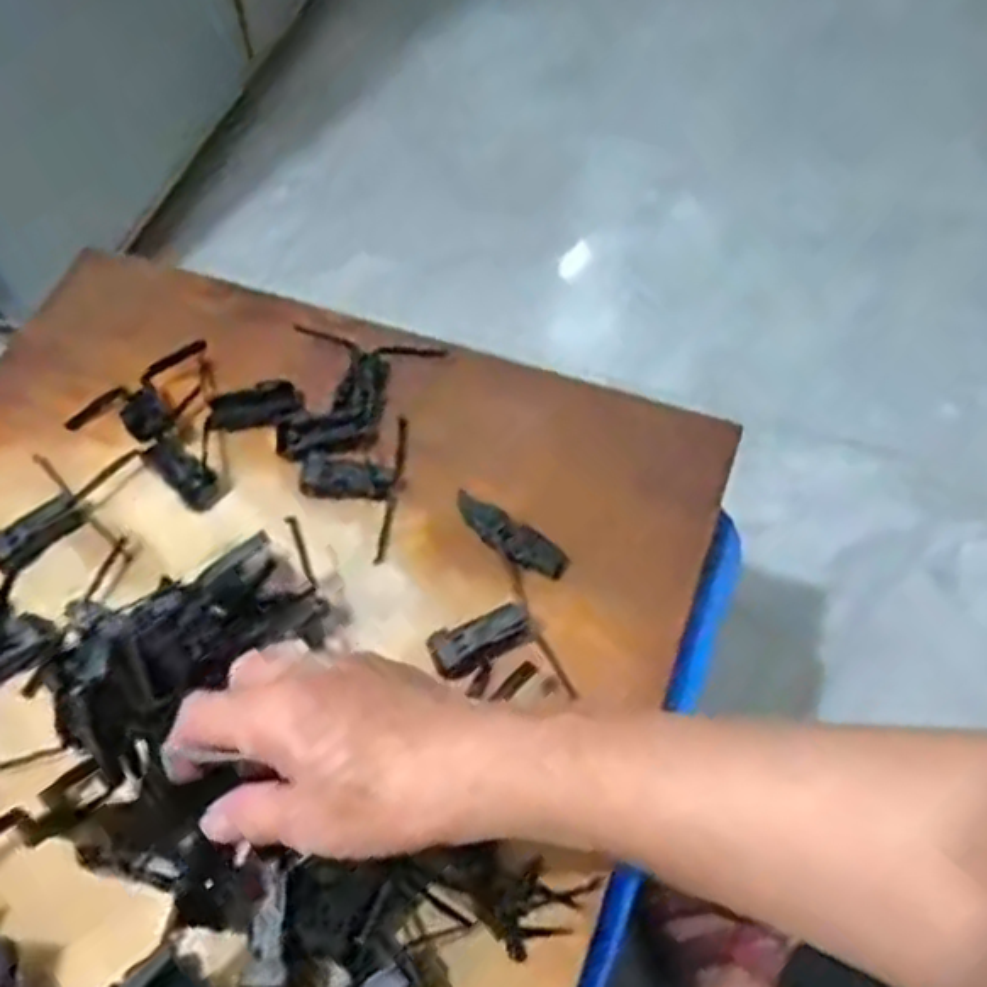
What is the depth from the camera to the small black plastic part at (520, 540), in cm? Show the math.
Edge pixels: (457, 504), (566, 570)
True size across the view ≈ 6.3 cm
Size in pixels = √((566 - 457)² + (570 - 504)²) = 127 px
Focal length ≈ 1040 px
Distance = focal length · true size / size in pixels = 1040 · 6.3 / 127 = 51.6 cm
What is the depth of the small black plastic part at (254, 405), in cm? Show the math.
Edge pixels: (206, 417), (304, 402)
True size across the view ≈ 5.2 cm
Size in pixels = √((304 - 206)² + (417 - 402)²) = 99 px
Distance = focal length · true size / size in pixels = 1040 · 5.2 / 99 = 54.6 cm
